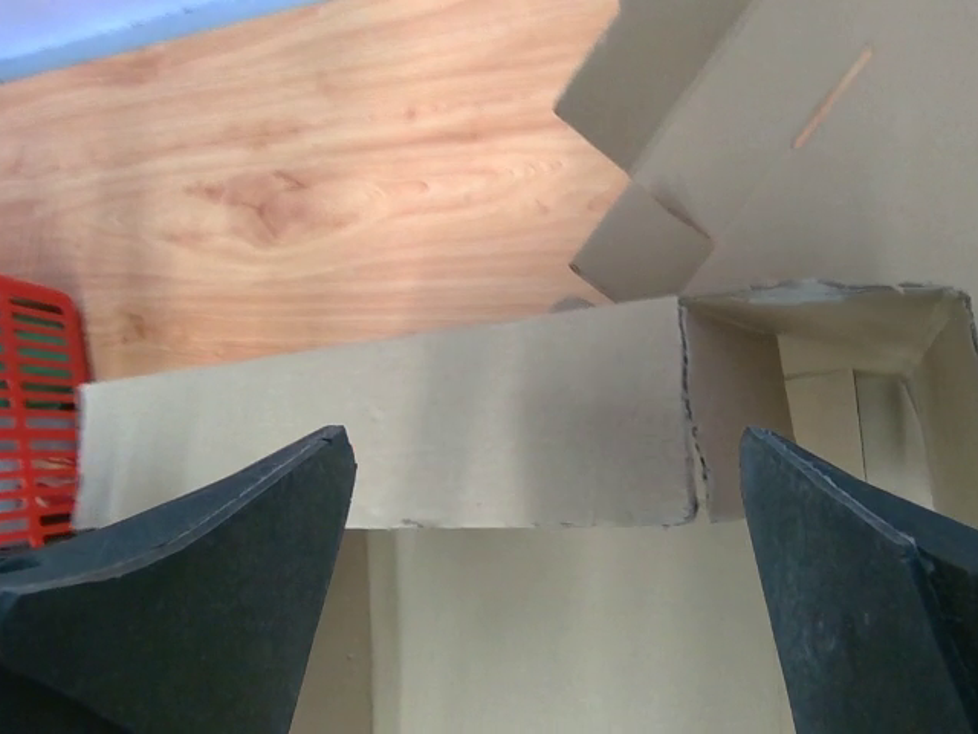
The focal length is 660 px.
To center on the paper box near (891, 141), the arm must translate right.
